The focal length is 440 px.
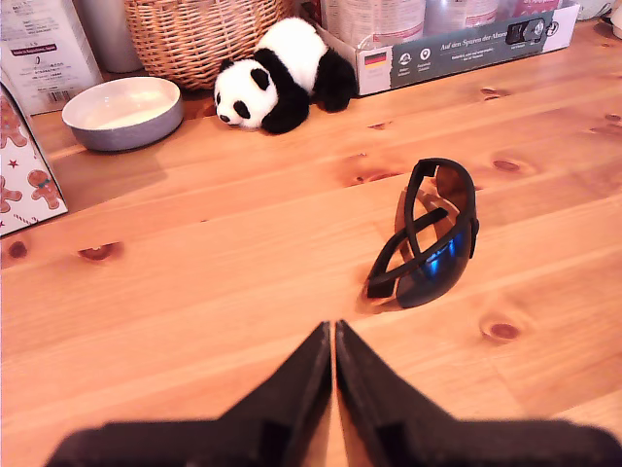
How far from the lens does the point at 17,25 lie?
1.561ft

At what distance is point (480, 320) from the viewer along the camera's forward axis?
26.8 cm

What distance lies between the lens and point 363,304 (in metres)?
0.283

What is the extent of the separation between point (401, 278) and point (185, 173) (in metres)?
0.230

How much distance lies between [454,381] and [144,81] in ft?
1.455

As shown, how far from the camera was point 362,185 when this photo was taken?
0.367 meters

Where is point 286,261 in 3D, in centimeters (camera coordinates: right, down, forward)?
(-2.3, 1.6, 31.5)

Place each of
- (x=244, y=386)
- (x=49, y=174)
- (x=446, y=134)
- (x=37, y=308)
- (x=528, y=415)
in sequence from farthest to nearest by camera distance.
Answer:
(x=446, y=134) → (x=49, y=174) → (x=37, y=308) → (x=244, y=386) → (x=528, y=415)

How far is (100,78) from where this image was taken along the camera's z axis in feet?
1.773

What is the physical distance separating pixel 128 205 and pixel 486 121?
0.334 m

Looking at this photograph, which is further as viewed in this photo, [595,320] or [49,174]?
[49,174]

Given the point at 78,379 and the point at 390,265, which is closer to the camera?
the point at 78,379

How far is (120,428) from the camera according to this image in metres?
0.058

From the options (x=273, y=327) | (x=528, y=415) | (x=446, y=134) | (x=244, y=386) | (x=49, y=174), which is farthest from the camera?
(x=446, y=134)

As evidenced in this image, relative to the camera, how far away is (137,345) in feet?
0.903

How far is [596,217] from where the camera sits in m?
0.319

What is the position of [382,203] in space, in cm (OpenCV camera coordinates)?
(5.2, -2.8, 35.0)

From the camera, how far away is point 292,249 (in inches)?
12.69

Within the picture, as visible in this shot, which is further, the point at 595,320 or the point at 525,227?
the point at 525,227

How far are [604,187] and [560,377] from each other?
17.8cm

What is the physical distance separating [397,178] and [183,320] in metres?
0.204

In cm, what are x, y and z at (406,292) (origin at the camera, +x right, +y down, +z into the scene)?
(5.6, 3.3, 27.5)

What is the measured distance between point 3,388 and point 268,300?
16.5 cm
